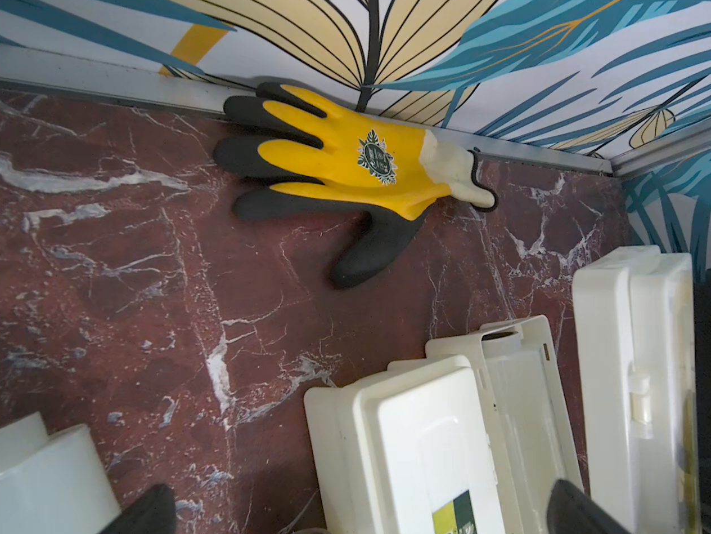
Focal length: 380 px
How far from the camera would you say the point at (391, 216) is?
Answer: 29.7 centimetres from the camera.
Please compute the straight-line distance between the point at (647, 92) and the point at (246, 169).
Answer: Looks like 47.0 centimetres.
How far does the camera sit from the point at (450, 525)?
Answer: Roughly 19.5 centimetres.
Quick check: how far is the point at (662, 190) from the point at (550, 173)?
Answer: The distance is about 27.5 centimetres.
